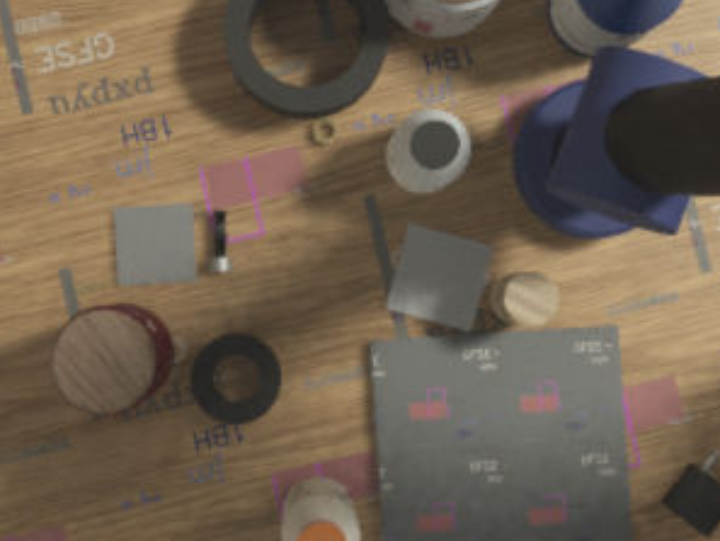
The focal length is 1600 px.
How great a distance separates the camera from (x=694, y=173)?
2.616 feet

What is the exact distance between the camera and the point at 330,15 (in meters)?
1.08

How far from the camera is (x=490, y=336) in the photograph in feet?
3.52

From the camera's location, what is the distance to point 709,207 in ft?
3.57

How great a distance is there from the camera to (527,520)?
3.516 feet

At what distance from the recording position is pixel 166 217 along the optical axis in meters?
1.07

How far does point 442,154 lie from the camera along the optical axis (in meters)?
0.98

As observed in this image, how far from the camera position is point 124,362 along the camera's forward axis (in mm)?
944

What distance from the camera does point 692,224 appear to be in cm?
108.8

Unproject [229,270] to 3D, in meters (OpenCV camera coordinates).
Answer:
(-0.087, 0.000, 1.063)

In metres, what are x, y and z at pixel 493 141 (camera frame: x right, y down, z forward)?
(0.090, -0.087, 1.083)

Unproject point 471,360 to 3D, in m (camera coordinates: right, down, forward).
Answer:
(0.074, 0.060, 1.071)
